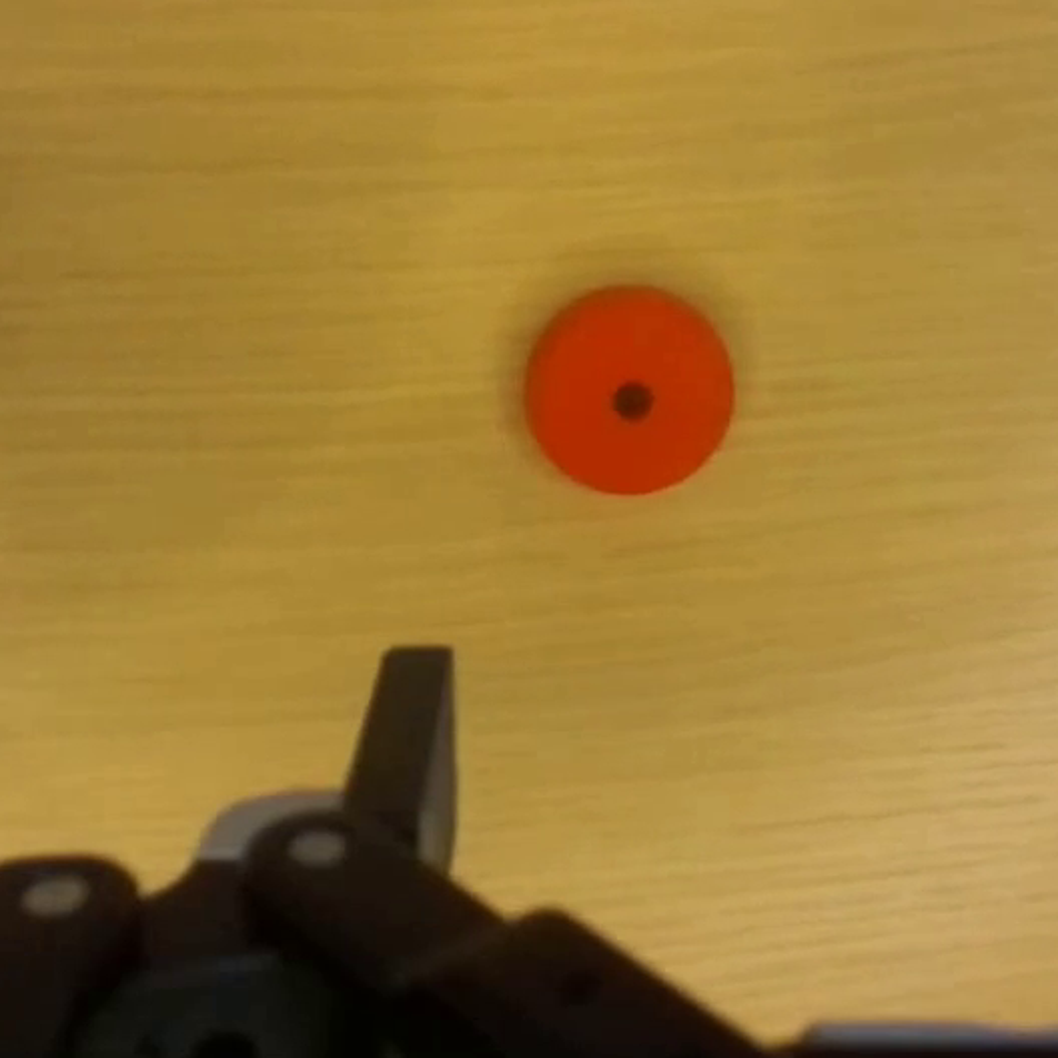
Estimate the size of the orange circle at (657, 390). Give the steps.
Actual size ≈ 3.7 cm
Edges: (525, 390), (734, 390)
Size in pixels = 734 - 525 = 209 px
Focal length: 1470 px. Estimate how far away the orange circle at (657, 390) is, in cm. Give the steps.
Depth = focal length * actual size / size in pixels = 1470 * 3.7 / 209 = 26.0 cm
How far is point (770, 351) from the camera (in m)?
0.266
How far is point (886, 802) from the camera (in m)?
0.307
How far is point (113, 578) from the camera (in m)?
0.269
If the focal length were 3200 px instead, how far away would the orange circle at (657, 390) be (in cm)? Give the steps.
Depth = focal length * actual size / size in pixels = 3200 * 3.7 / 209 = 56.7 cm
